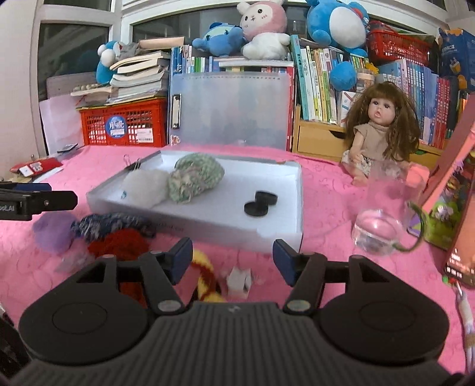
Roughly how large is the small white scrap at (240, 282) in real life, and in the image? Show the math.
Real size ≈ 2.2 cm
Edges: (226, 280), (252, 284)
Apparent size = √((252 - 226)² + (284 - 280)²) = 26 px
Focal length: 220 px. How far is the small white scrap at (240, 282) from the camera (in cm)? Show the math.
Depth = focal length × real size / apparent size = 220 × 2.2 / 26 = 18.6 cm
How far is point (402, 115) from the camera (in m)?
0.364
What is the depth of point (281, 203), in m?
0.329
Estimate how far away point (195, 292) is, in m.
0.178
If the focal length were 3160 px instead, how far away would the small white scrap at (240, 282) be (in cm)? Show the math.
Depth = focal length × real size / apparent size = 3160 × 2.2 / 26 = 267.4 cm
